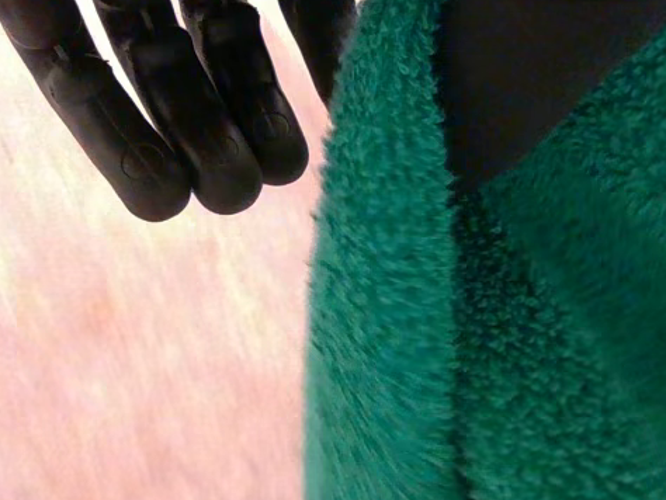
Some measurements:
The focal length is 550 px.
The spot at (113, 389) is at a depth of forty-nine centimetres.
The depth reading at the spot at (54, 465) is forty-seven centimetres.
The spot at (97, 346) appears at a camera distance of forty-nine centimetres.
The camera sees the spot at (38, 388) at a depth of forty-seven centimetres.
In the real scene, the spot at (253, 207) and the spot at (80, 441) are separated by twenty-six centimetres, point to point.
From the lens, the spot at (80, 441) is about forty-eight centimetres away.
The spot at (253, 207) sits fifty-four centimetres from the camera.
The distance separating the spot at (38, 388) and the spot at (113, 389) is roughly six centimetres.
